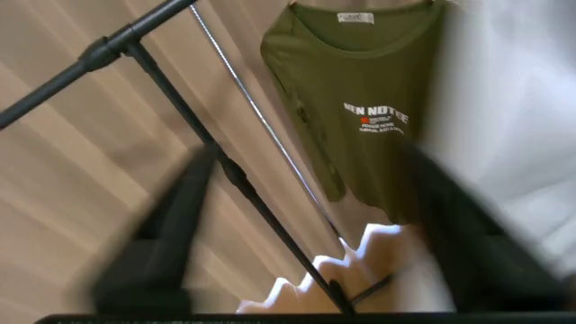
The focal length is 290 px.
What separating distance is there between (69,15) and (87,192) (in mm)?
396

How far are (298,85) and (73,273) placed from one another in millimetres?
837

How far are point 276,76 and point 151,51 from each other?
26.6 centimetres

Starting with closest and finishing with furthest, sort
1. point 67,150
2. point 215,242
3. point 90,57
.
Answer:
point 90,57 → point 67,150 → point 215,242

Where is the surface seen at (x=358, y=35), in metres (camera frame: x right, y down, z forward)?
(0.100, -0.167, 0.392)

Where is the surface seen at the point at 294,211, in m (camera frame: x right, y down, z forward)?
(0.033, 0.165, 0.923)

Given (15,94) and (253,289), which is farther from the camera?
(253,289)

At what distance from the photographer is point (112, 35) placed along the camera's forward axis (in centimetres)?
40.9

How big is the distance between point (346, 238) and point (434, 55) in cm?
81.1

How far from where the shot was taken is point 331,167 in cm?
65.4

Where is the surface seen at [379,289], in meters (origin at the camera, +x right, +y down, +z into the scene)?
(0.333, 0.456, 1.014)

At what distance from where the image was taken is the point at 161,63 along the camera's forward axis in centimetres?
60.1

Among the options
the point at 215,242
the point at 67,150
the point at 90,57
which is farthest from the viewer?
the point at 215,242

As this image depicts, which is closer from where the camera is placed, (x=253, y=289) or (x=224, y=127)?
(x=224, y=127)

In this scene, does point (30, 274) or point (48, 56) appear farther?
point (30, 274)

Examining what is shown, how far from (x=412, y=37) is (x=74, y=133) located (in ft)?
2.21

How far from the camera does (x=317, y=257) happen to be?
109.0cm

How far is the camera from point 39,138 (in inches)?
23.90

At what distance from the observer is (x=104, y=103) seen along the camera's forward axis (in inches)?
23.88

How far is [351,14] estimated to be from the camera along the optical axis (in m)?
0.38

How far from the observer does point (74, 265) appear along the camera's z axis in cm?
81.2

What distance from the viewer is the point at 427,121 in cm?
45.0

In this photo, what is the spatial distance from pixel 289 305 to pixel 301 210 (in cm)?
45.5
